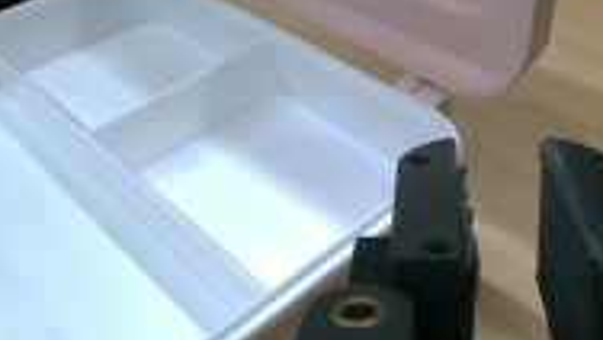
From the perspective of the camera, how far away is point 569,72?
1.409 ft

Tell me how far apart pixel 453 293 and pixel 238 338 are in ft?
0.324

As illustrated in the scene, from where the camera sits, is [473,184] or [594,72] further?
[594,72]

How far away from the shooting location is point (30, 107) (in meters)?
0.291

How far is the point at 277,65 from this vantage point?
275 mm

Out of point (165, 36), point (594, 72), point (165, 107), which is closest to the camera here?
point (165, 107)

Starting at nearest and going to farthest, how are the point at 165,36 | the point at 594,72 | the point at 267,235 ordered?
the point at 267,235 → the point at 165,36 → the point at 594,72

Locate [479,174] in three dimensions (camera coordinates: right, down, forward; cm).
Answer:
(9.9, 0.3, 37.7)

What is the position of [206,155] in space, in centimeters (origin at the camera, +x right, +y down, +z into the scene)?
(-3.2, -0.5, 26.3)

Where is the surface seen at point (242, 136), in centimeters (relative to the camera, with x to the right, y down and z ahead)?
(-2.0, -1.3, 26.7)

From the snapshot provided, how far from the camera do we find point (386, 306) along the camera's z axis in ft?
0.238

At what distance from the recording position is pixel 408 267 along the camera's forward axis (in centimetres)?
7.8

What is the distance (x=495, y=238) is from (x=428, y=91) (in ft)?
0.466

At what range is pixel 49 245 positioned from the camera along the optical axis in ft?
0.796

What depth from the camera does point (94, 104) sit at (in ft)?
0.994

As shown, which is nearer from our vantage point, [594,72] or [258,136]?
[258,136]

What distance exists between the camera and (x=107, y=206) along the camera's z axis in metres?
0.246

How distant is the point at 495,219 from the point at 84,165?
198mm

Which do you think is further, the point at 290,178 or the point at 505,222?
the point at 505,222

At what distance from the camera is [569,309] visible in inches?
3.23

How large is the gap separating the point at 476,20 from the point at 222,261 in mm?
110

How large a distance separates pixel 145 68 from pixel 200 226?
0.108 metres

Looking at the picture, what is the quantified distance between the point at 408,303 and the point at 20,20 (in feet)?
0.946
